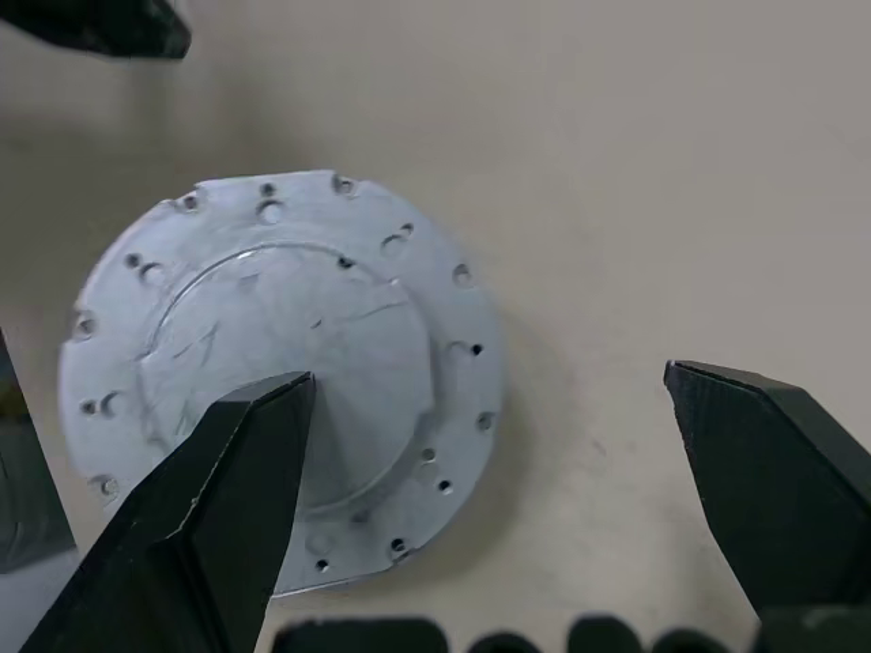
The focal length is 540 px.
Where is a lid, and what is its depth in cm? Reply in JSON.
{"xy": [285, 340], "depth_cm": 10.3}
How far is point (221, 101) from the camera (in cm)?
18.2
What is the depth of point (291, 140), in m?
0.179
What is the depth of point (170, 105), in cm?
18.0
